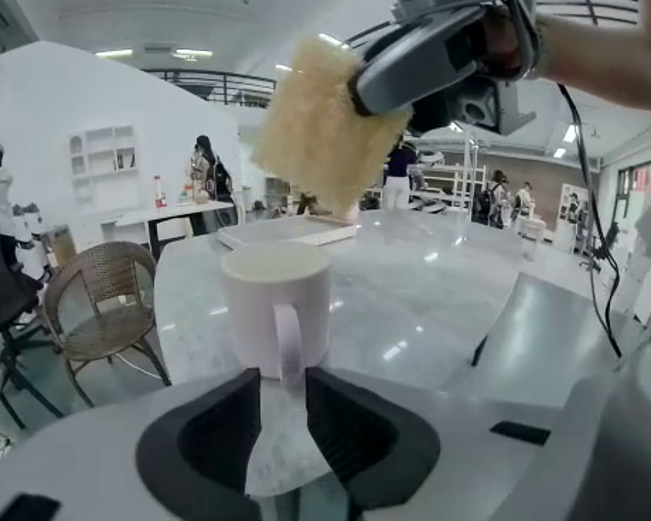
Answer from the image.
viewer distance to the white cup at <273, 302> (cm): 12.9
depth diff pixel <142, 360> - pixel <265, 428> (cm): 74.3
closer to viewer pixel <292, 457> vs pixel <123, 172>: pixel <292, 457>
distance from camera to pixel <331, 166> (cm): 11.8
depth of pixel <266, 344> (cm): 13.7
